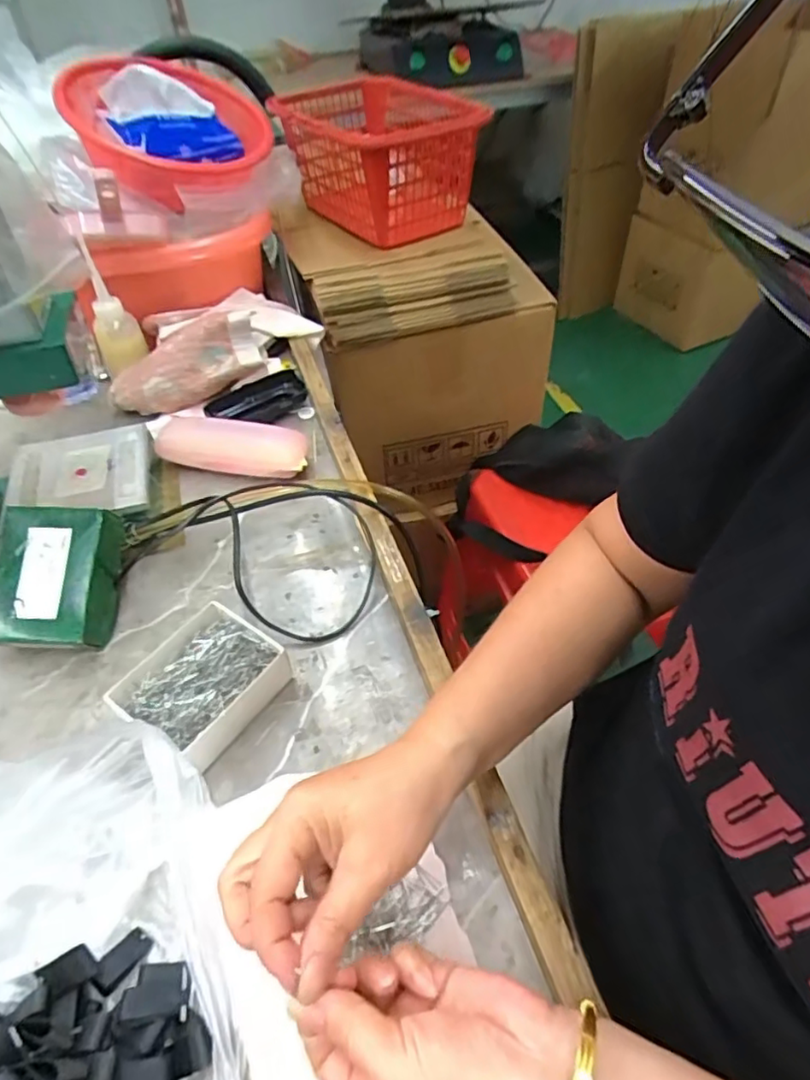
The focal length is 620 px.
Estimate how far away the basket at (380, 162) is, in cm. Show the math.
Endpoints: (268, 110), (492, 111)
Physical size ≈ 30.1 cm
Size in pixels = √((492 - 268)² + (111 - 110)²) = 224 px
Distance = focal length · physical size / size in pixels = 620 · 30.1 / 224 = 83.3 cm
